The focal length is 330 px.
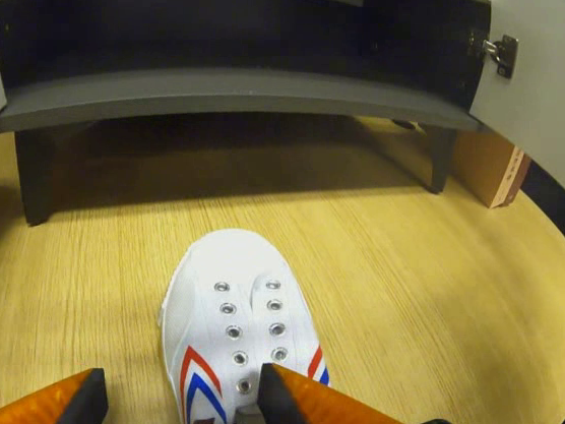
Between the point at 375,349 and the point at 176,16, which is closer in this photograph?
the point at 375,349

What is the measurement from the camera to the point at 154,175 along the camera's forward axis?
0.32 metres

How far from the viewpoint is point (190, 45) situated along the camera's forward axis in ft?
1.18

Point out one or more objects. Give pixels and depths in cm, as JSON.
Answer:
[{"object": "floor", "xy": [427, 288], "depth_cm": 27.3}]

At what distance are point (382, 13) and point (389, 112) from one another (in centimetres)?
29.6

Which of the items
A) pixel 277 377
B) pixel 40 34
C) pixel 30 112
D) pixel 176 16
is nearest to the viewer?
pixel 277 377

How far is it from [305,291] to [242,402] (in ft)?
0.39

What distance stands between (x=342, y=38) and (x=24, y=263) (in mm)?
587

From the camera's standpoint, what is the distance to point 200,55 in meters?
0.32

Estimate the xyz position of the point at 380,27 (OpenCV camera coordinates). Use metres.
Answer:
(0.190, -0.336, 0.444)

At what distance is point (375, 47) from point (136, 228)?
492 mm

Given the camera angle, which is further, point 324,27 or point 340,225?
point 324,27

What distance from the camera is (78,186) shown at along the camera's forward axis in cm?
27.9

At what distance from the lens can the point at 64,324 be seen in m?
0.17

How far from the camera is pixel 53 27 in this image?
0.28m

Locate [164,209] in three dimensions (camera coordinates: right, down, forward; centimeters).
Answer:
(-10.7, -0.3, 28.1)

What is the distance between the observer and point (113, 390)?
14.9 cm

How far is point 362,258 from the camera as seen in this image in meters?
0.28
